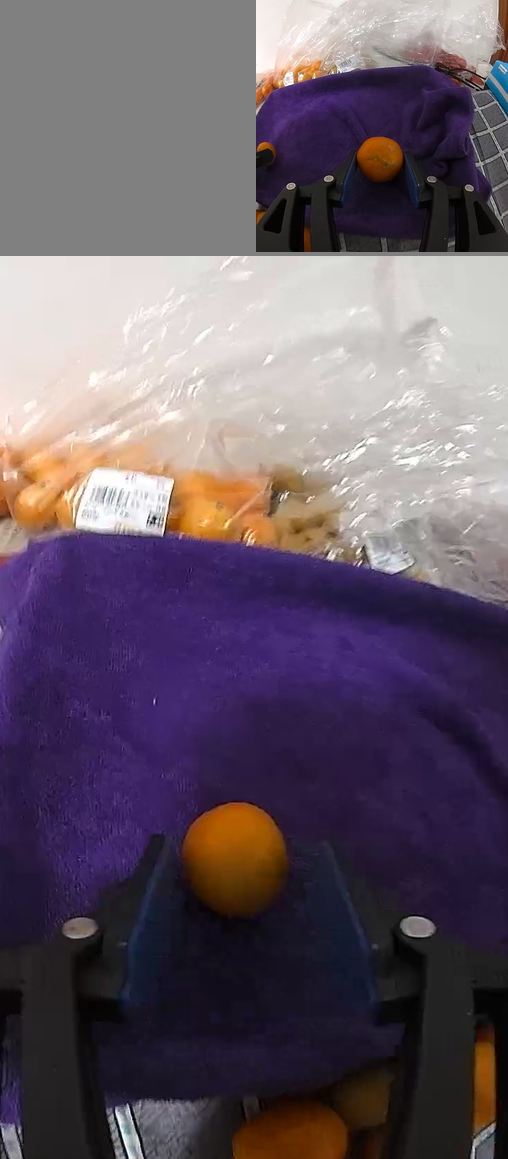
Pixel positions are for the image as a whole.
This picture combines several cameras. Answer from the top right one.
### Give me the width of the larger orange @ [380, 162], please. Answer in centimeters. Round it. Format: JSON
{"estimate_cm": 4}

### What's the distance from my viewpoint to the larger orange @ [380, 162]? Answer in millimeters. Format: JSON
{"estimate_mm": 92}

